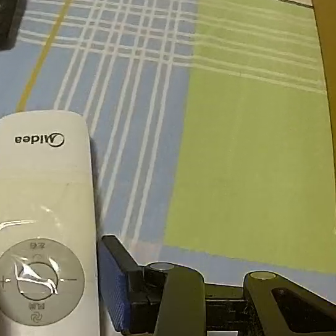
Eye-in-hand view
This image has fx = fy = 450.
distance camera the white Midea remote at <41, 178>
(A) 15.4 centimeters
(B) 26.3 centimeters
(A) 15.4 centimeters
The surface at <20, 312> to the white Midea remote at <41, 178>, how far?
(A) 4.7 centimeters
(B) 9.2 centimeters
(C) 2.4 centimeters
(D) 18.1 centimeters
(A) 4.7 centimeters
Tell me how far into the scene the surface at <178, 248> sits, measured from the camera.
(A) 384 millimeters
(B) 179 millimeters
(B) 179 millimeters
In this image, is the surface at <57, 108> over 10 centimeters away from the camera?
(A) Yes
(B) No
(A) Yes
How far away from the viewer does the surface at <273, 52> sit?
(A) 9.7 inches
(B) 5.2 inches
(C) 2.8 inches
(A) 9.7 inches
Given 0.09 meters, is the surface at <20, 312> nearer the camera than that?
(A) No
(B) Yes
(A) No
